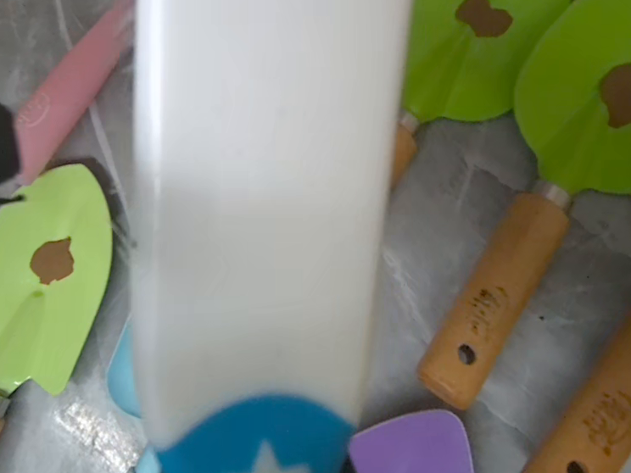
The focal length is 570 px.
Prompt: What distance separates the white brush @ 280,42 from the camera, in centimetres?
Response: The z-distance from the camera to the white brush @ 280,42 is 6.2 cm.

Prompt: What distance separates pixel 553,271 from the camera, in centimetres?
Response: The z-distance from the camera to pixel 553,271 is 25.0 cm.

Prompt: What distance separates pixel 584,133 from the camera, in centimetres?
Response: The z-distance from the camera to pixel 584,133 is 24.8 cm.

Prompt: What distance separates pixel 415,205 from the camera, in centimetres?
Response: The z-distance from the camera to pixel 415,205 is 25.7 cm.

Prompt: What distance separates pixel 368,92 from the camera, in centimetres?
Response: The z-distance from the camera to pixel 368,92 is 6.5 cm.

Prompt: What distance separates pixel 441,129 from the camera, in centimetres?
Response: The z-distance from the camera to pixel 441,129 is 25.9 cm.

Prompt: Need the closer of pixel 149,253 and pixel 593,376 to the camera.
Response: Depth-wise, of pixel 149,253 and pixel 593,376, the nearer is pixel 149,253.

